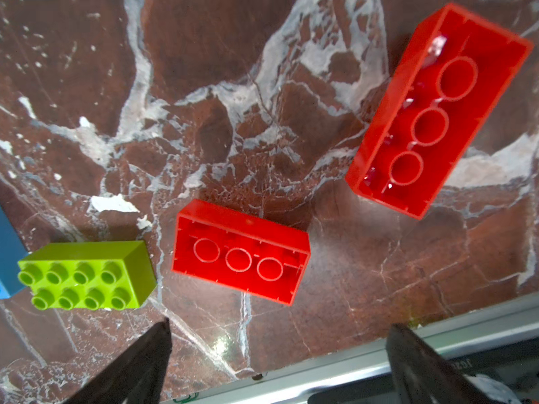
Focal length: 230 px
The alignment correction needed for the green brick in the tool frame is 9 centimeters to the left and 0 centimeters up.
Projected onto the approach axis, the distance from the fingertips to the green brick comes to 3 centimeters.
